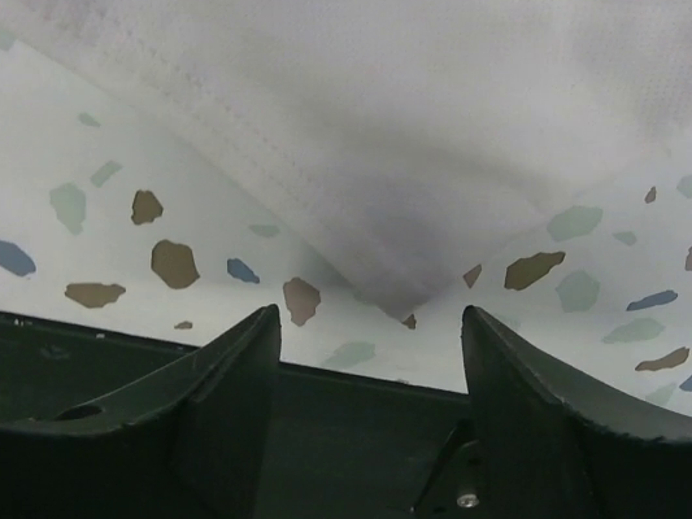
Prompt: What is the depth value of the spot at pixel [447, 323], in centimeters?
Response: around 17.3 cm

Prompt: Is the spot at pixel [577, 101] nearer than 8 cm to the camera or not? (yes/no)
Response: no

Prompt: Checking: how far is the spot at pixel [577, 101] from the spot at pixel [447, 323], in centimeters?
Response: around 8.2 cm

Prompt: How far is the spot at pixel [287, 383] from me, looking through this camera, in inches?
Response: around 7.5 in

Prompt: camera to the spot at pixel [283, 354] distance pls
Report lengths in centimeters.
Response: around 18.4 cm

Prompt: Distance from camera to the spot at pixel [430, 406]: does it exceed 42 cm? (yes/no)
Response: no

